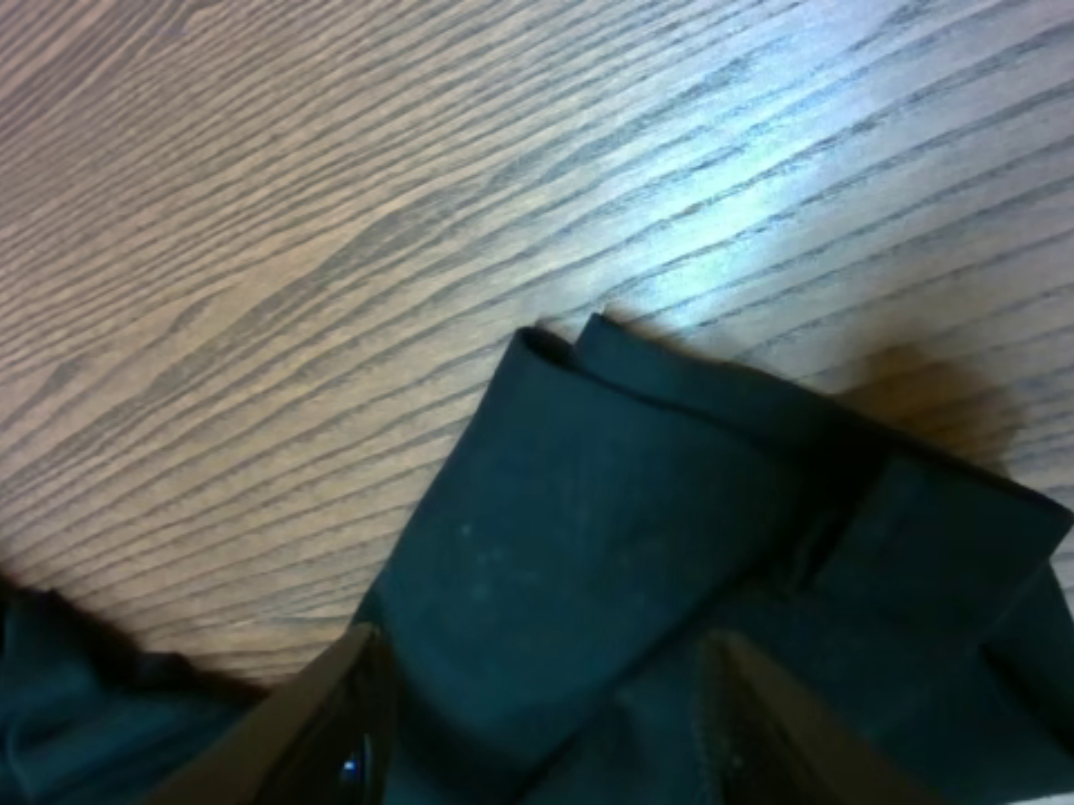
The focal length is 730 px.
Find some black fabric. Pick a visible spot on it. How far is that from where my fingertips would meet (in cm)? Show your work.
Where the fingertips would meet: pixel (540, 666), depth ~ 9.5 cm
Black fabric: pixel (670, 502), depth ~ 19.9 cm
Ahead = object depth - fingertip depth = 19.9 - 9.5 = 10.4 cm
Right of the fingertips ~ 3.5 cm
Down from the fingertips ~ -0.7 cm
Distance = sqrt(ahead**2 + right**2 + down**2) = sqrt(10.4**2 + 3.5**2 + (-0.7)**2) = 11.0 cm
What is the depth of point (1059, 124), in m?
0.159
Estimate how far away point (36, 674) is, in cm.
28.8
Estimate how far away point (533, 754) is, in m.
0.234
